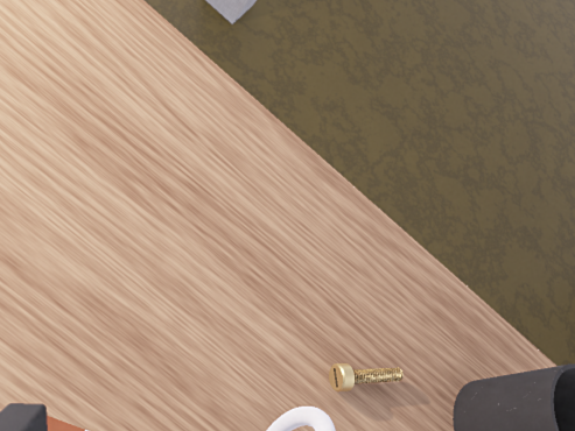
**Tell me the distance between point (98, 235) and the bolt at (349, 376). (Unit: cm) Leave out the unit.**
19.7

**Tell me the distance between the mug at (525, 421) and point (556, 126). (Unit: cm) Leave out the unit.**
227.5

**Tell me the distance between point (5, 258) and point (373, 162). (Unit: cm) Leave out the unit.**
148.2

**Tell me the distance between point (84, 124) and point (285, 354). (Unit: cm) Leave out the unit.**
21.6

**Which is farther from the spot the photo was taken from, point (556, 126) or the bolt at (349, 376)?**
point (556, 126)

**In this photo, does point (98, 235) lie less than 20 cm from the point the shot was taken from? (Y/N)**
N

